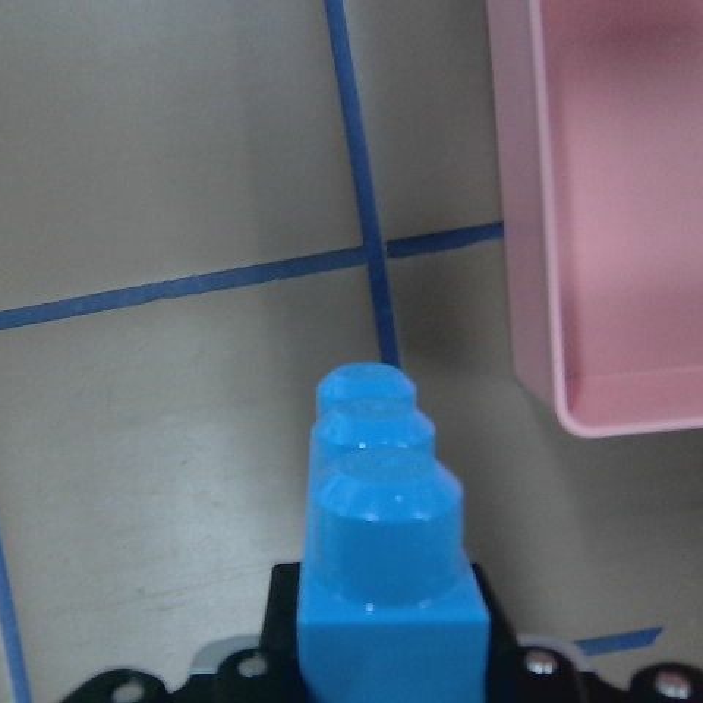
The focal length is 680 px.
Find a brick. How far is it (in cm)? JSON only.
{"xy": [381, 558], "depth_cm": 12.5}
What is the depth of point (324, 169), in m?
0.368
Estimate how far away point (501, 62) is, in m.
0.330
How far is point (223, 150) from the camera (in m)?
0.367
